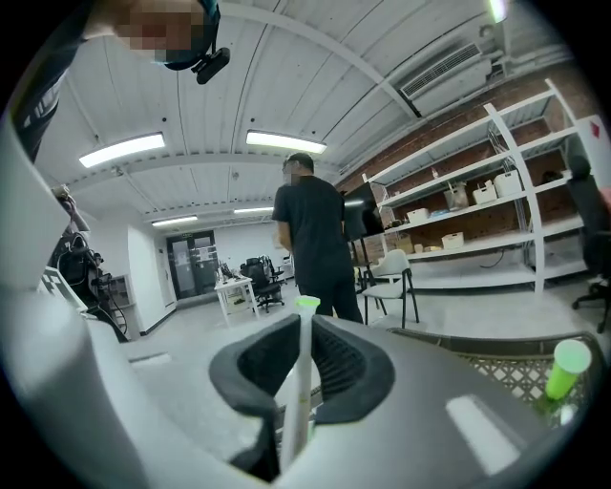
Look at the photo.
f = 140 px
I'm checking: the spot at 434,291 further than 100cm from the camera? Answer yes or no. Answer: Yes
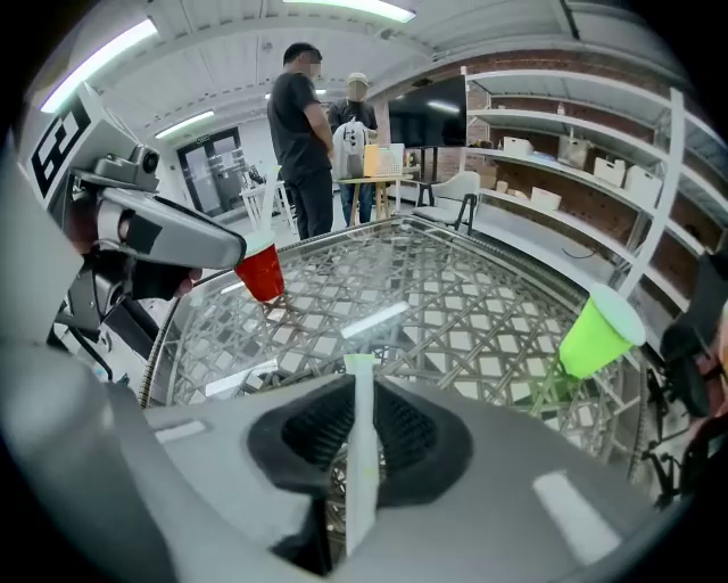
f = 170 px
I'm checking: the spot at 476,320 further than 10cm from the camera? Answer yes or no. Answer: Yes
